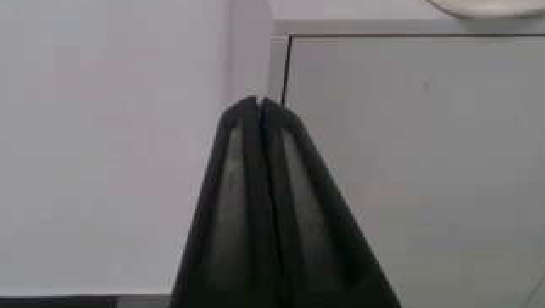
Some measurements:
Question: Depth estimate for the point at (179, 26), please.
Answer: That's 0.496 metres.

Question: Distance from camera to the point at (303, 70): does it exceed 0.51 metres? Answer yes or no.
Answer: no

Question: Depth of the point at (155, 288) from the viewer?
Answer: Its depth is about 0.763 metres.

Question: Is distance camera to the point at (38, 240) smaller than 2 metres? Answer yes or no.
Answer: yes

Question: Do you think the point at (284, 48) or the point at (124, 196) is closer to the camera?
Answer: The closer one is the point at (284, 48).

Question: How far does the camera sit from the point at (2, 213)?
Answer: I'd estimate 0.625 metres.

